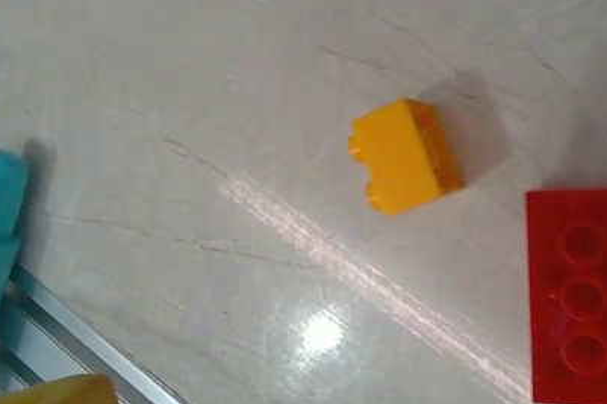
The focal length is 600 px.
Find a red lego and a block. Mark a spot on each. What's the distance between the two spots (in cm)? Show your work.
Red lego: at (583, 230), depth ≈ 17.0 cm
Block: at (401, 144), depth ≈ 17.8 cm
Difference in the image plane ≈ 5.8 cm
Depth difference = 17.8 - 17.0 = 0.8 cm
Straight-line distance = √(difference in the image plane² + depth difference²) = √(5.8² + 0.8²) = 5.9 cm
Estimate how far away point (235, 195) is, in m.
0.232
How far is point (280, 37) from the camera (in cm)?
22.1
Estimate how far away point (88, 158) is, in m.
0.254
